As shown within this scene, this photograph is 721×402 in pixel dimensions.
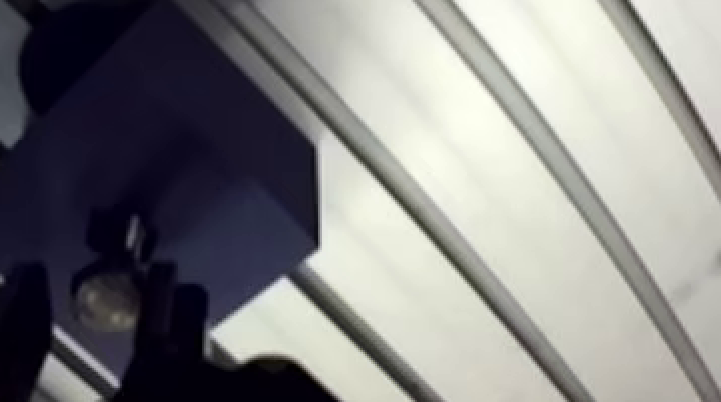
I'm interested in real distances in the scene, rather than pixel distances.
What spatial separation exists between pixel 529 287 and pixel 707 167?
0.087m

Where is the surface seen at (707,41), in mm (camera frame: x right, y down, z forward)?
(127, -57, 253)

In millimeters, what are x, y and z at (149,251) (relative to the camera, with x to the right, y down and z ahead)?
(-54, 13, 193)

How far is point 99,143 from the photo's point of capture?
0.183 m

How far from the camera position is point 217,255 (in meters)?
0.198

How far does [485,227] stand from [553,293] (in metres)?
0.042

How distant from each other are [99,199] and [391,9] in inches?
4.44

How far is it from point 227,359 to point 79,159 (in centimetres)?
13.5

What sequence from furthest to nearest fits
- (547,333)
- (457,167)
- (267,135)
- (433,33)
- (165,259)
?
1. (547,333)
2. (457,167)
3. (433,33)
4. (267,135)
5. (165,259)

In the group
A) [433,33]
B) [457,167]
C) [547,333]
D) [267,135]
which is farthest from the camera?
[547,333]

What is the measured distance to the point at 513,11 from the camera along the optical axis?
0.246m

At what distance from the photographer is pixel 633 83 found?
25.9cm

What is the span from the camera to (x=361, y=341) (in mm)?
304

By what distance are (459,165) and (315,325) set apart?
8.3 cm

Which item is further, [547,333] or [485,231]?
[547,333]

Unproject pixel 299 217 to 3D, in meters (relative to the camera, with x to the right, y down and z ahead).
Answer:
(-0.016, 0.004, 0.199)

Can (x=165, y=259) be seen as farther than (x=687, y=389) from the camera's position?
No

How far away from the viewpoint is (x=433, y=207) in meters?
0.281

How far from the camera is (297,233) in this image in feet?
0.647

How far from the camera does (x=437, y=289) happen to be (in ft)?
0.948

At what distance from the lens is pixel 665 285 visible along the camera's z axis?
0.294 m

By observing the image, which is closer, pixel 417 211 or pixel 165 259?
pixel 165 259

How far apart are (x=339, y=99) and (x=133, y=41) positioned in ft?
0.297
